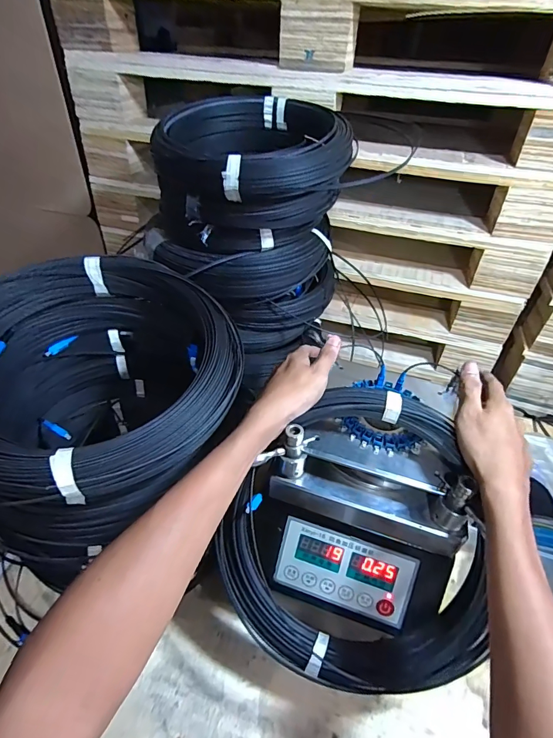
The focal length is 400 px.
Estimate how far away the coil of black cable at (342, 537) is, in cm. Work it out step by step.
Edge pixels: (359, 383), (359, 694)
Actual size ~ 33.9 cm
Apparent size = 694 - 383 = 311 px
Distance from the camera = focal length * actual size / apparent size = 400 * 33.9 / 311 = 43.6 cm
